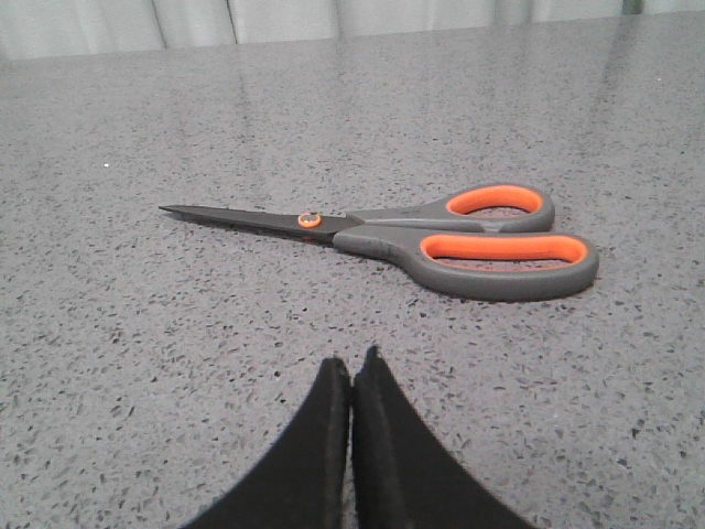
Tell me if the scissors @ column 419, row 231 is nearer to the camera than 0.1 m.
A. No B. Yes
A
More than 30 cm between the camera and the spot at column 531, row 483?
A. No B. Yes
A
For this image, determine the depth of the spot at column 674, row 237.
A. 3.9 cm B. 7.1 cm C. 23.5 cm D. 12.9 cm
C
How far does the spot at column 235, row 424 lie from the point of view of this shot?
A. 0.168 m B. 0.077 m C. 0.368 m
A
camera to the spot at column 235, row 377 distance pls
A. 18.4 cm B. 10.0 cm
A
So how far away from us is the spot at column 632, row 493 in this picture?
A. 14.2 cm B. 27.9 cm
A
